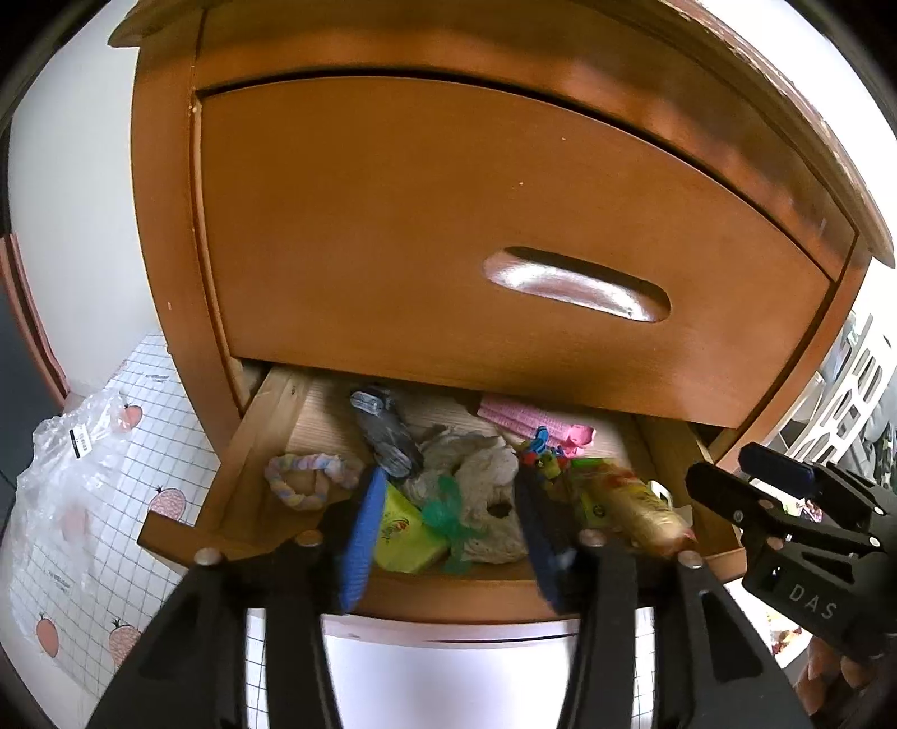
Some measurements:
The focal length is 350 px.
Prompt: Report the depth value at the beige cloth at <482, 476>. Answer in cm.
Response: roughly 24.2 cm

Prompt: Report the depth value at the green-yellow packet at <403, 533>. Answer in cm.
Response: roughly 21.9 cm

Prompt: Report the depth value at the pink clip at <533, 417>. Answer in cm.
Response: roughly 29.8 cm

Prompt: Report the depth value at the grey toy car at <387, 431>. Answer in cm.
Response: roughly 25.2 cm

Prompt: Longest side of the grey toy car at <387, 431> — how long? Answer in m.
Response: roughly 0.077 m

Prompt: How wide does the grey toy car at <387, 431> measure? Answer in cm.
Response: roughly 3.1 cm

